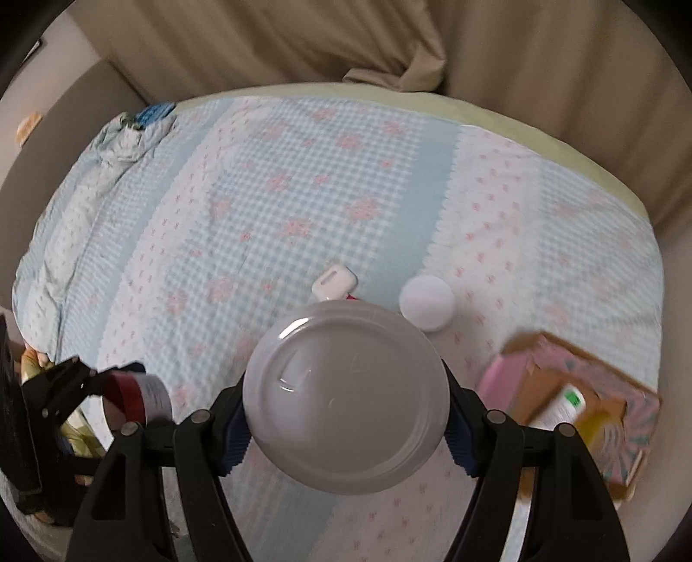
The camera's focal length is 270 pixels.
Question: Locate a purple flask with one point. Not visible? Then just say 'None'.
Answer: None

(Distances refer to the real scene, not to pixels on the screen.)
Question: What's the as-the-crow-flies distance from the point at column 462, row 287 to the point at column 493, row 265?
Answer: 5.9 cm

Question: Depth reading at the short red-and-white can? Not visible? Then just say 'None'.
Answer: 11.8 cm

